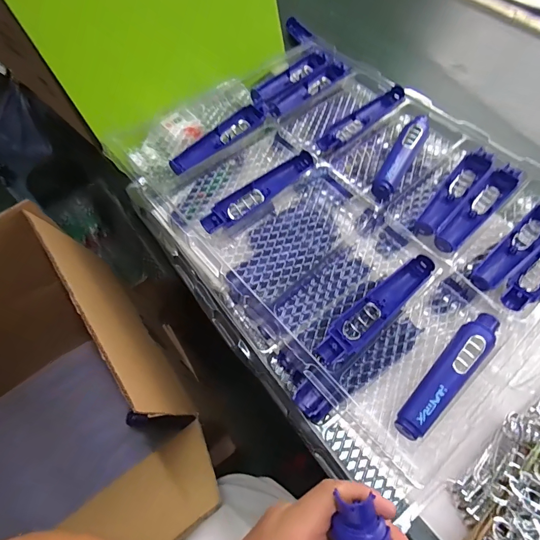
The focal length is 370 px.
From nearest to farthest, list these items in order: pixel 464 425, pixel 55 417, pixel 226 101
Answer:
pixel 464 425
pixel 226 101
pixel 55 417

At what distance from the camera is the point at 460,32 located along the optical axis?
30.39 inches

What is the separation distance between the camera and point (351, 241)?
480mm

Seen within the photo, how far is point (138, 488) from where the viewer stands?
46.6cm

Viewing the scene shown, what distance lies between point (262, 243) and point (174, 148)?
0.705ft

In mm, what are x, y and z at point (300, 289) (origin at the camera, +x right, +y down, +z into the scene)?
(37, 24, 448)

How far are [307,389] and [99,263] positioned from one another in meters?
0.504

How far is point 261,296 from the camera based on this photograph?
44.5 cm

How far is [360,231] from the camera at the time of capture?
0.488 metres

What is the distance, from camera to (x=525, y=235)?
0.474m

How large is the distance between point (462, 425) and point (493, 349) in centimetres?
9.2

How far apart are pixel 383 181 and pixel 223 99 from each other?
0.964ft

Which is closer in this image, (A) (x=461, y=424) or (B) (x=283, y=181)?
(A) (x=461, y=424)

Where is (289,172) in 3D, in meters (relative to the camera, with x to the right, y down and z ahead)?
(0.026, -0.131, 0.497)

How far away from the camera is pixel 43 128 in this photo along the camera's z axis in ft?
3.422

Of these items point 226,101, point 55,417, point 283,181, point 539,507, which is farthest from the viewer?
point 55,417

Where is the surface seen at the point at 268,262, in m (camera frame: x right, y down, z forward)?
(-0.002, -0.010, 0.462)

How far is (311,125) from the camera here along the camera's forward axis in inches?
22.27

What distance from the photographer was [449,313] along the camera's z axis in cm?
44.2

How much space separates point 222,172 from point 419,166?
0.930 ft

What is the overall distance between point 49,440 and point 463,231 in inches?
32.39

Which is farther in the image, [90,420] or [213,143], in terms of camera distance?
[90,420]

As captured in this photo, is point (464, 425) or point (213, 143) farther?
point (213, 143)
